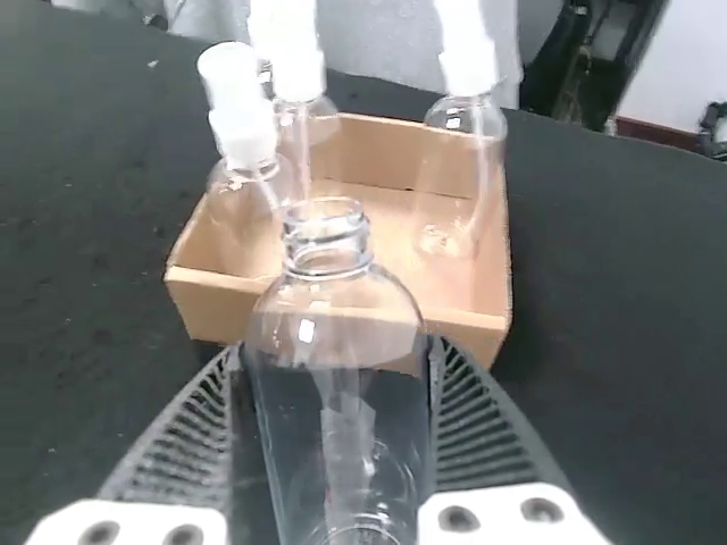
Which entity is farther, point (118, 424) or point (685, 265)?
point (685, 265)

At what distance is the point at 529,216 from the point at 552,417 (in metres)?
0.138

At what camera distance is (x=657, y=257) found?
0.314 meters

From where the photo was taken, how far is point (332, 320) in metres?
0.108

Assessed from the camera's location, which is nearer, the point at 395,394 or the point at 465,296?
the point at 395,394

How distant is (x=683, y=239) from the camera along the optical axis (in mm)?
323

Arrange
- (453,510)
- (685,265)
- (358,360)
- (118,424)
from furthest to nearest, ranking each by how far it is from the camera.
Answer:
(685,265) > (118,424) > (358,360) > (453,510)

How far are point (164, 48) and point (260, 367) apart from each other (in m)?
0.431

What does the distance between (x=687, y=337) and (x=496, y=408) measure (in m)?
0.233

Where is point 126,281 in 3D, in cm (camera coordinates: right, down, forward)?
(-13.1, 0.7, 29.3)

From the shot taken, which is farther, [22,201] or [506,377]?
[22,201]

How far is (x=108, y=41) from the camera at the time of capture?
18.17 inches

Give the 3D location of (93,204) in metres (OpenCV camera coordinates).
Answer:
(-0.170, -0.041, 0.332)

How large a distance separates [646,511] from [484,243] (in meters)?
0.148

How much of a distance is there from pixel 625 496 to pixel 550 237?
15.3 centimetres

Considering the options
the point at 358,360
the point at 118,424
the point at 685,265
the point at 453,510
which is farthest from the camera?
the point at 685,265

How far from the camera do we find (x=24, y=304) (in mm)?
282

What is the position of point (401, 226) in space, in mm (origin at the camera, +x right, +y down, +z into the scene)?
(28, -26, 326)

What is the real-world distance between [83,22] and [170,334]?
1.229 ft

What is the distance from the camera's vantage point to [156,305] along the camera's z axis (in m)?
0.282

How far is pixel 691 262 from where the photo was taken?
0.311 m

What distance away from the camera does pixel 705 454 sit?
0.236 meters

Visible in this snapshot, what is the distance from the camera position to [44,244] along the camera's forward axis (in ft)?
1.018
